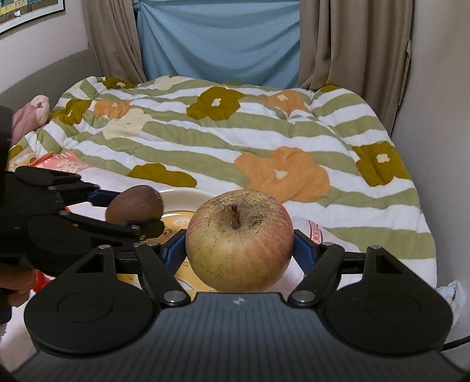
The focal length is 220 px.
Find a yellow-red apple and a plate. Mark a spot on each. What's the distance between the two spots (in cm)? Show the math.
Yellow-red apple: pixel (239, 241), depth ~ 10.6 cm
Plate: pixel (187, 196), depth ~ 28.1 cm
Offset across the image ~ 6.7 cm
Depth offset = 28.1 - 10.6 = 17.5 cm
Distance = sqrt(offset across the image**2 + depth offset**2) = sqrt(6.7**2 + 17.5**2) = 18.7 cm
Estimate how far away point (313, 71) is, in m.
1.021
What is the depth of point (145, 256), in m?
0.081
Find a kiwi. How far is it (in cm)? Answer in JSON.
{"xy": [133, 204], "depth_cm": 19.2}
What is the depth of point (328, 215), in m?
0.514
